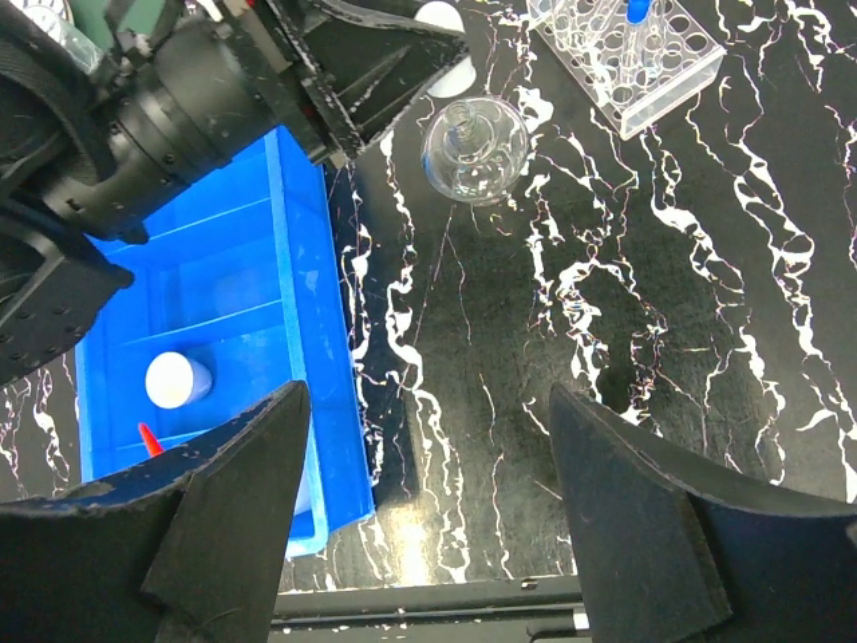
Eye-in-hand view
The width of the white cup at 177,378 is five centimetres.
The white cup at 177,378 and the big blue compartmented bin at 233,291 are nine centimetres apart.
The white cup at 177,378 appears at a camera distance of forty-three centimetres.
